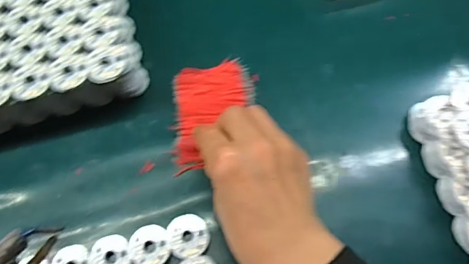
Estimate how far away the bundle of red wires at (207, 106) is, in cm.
39.6
